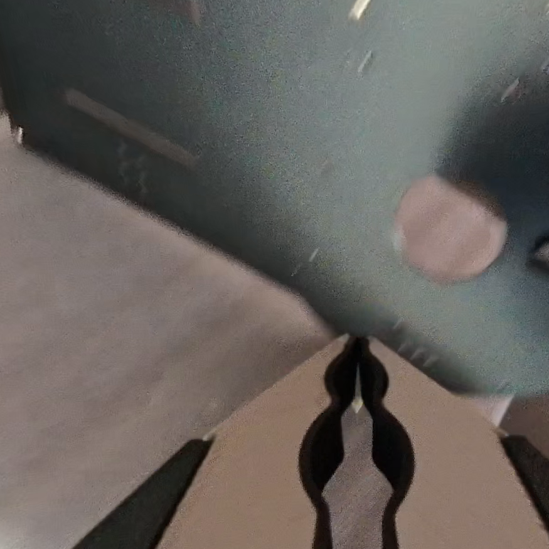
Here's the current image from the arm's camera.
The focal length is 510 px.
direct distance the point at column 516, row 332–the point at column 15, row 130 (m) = 0.243
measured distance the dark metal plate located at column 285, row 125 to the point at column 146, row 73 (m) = 0.059
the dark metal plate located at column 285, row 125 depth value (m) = 0.199
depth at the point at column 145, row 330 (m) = 0.223
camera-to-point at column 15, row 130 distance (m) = 0.279
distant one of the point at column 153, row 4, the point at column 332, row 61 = point at column 153, row 4
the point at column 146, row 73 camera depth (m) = 0.222
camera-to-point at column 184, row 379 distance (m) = 0.210
